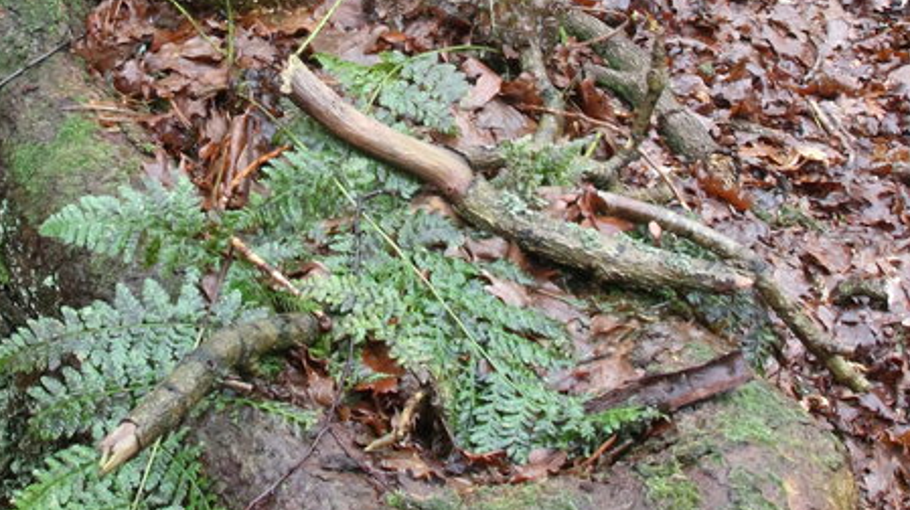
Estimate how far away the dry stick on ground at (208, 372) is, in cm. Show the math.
Edge pixels: (98, 461), (322, 315)
Real span ≈ 37.2 cm
Span in the image = sqrt((322 - 98)^2 + (461 - 315)^2) = 267 px
Focal length ≈ 1610 px
Depth = focal length * real span / span in the image = 1610 * 37.2 / 267 = 224.3 cm
